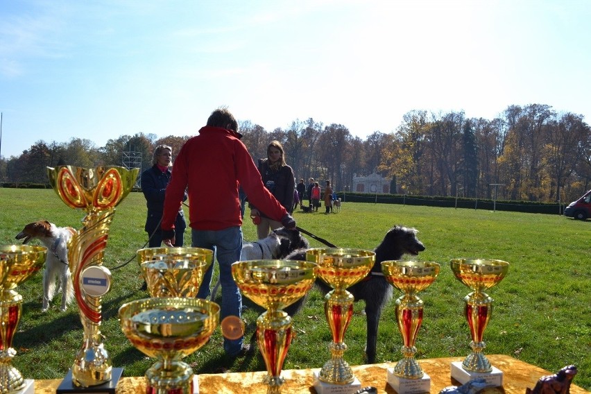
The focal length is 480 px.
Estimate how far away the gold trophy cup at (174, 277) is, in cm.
205.7
